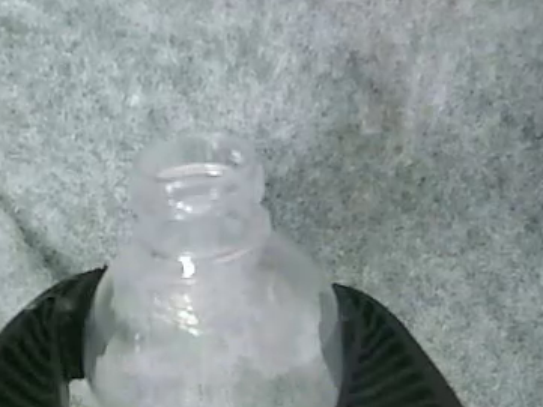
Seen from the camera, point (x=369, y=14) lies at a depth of 16.4 centimeters.
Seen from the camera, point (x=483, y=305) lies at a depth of 18.4 centimeters.
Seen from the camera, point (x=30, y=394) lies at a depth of 9.7 centimeters.
